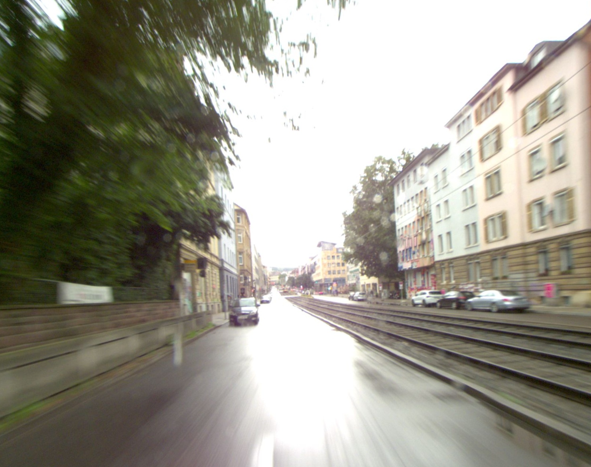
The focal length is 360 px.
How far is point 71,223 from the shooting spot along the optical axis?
40.7 ft

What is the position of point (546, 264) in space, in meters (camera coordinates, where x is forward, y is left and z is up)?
(23.86, -16.61, -2.13)

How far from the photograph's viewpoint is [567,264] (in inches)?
871

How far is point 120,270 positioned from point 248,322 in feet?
24.5

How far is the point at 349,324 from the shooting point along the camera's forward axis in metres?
13.7

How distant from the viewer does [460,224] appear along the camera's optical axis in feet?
112

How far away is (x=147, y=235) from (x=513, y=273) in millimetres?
24885

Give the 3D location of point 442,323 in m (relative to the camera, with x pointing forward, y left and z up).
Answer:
(13.24, -5.54, -3.40)

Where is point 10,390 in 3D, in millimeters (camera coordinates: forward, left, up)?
(4343, 3624, -1988)

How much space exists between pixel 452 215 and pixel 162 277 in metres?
28.6

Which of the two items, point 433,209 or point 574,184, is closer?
point 574,184

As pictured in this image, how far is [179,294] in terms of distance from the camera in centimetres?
1967

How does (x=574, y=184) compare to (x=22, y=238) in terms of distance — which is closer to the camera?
(x=22, y=238)

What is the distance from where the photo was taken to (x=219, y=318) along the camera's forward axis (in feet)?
80.5

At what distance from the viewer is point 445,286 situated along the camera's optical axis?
36.1 m

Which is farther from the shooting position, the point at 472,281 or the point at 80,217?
the point at 472,281

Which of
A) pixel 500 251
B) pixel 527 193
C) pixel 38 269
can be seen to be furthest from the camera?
pixel 500 251

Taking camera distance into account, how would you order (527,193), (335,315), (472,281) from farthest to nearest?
(472,281) → (527,193) → (335,315)

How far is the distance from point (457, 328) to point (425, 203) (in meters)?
35.7

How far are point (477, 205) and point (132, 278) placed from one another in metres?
27.5

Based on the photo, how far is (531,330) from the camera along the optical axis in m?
9.42

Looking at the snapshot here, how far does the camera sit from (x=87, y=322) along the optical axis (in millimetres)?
9984

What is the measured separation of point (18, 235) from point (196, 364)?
4.83 meters
